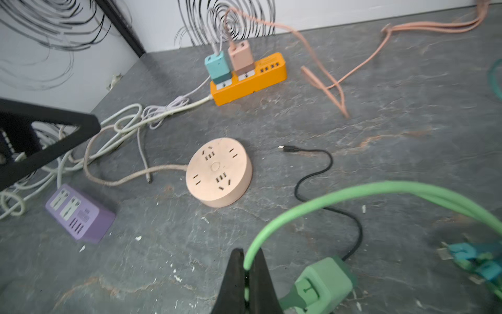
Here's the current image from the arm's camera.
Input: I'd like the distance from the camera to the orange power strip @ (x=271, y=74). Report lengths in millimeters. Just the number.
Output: 345
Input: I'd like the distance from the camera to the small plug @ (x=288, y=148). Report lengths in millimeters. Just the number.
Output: 271
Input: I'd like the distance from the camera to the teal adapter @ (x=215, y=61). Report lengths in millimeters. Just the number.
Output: 335
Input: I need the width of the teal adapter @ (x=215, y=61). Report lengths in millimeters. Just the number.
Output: 41
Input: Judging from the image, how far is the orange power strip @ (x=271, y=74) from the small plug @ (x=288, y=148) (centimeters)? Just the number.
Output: 15.9
